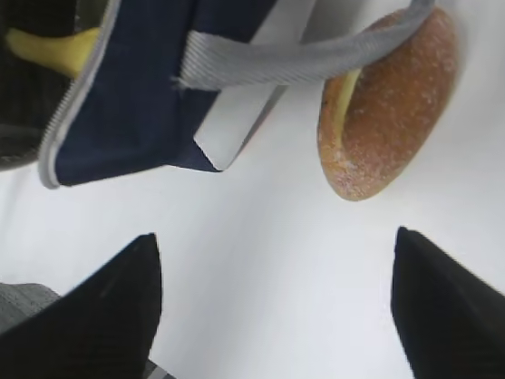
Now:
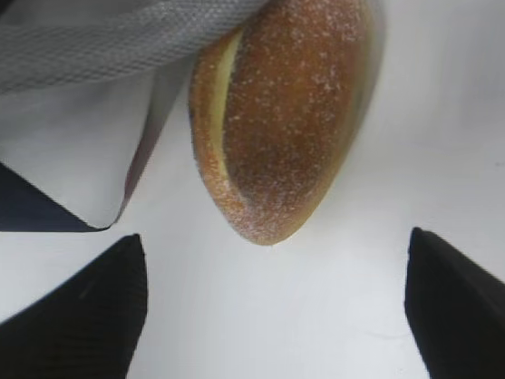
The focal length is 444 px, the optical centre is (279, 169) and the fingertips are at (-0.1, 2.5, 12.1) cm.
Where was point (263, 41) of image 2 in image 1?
[390, 62]
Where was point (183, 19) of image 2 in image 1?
[355, 48]
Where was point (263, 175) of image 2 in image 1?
[371, 152]
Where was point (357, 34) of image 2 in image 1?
[453, 66]
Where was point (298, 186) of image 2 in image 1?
[393, 163]
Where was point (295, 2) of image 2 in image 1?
[416, 38]
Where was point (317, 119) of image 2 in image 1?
[418, 121]
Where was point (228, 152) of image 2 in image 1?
[349, 133]
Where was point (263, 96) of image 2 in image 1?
[384, 99]
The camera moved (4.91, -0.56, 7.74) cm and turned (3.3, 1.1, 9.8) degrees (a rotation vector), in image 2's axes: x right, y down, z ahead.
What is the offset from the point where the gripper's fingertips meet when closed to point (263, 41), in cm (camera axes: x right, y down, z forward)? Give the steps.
Match in image 1: (390, 62)
Lens distortion: small
With the camera's turn undone = (390, 62) rotated by (-3.3, -1.1, -9.8) degrees = (362, 73)
Parallax in x = 362 - 263 = 99 px
Pixels from centre = 362 - 279 = 83 px
Depth = (focal length * move right - pixels from centre * move ahead) / parallax = (444 * 4.91 - 83 * 7.74) / 99 = (2180.04 - 642.42) / 99 = 1537.62 / 99 = 15.5 cm
Right of the camera = (x - centre x) * depth / focal length = (263 - 279) * 15.5 / 444 = -0.6 cm
Down from the camera = (y - centre y) * depth / focal length = (41 - 169) * 15.5 / 444 = -4.5 cm
From the fingertips = (right, down, depth) - fingertips = (-0.6, -4.5, 15.5) - (-0.1, 2.5, 12.1) = (-0.5, -7.0, 3.4) cm
If I closed now, would that point be between the fingertips? no
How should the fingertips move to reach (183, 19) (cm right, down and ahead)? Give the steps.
Match in image 1: (355, 48)
Lens distortion: small
With the camera's turn undone = (355, 48) rotated by (-3.3, -1.1, -9.8) degrees = (326, 65)
Parallax in x = 326 - 183 = 143 px
Pixels from centre = 326 - 279 = 47 px
Depth = (focal length * move right - pixels from centre * move ahead) / parallax = (444 * 4.91 - 47 * 7.74) / 143 = (2180.04 - 363.78) / 143 = 1816.26 / 143 = 12.7 cm
Right of the camera = (x - centre x) * depth / focal length = (183 - 279) * 12.7 / 444 = -2.7 cm
Down from the camera = (y - centre y) * depth / focal length = (19 - 169) * 12.7 / 444 = -4.3 cm
From the fingertips = (right, down, depth) - fingertips = (-2.7, -4.3, 12.7) - (-0.1, 2.5, 12.1) = (-2.6, -6.8, 0.6) cm
If I closed now, would that point be between the fingertips? no
